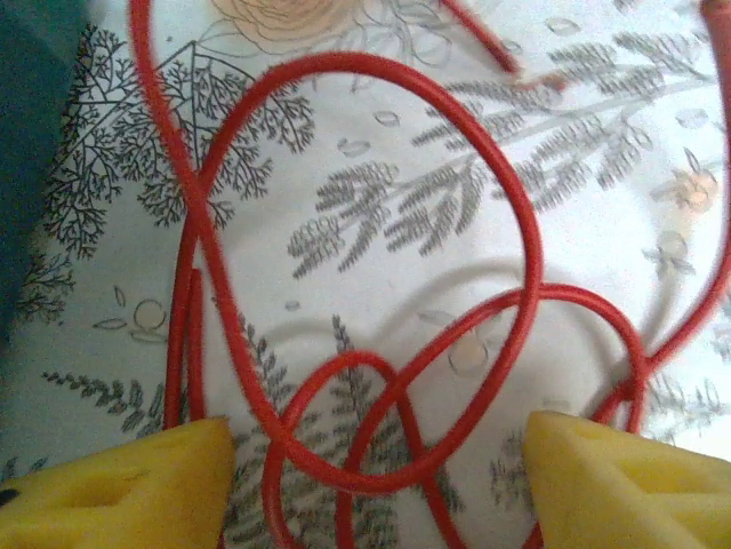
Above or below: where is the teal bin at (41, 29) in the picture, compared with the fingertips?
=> above
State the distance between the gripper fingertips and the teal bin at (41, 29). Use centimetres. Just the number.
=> 10.9
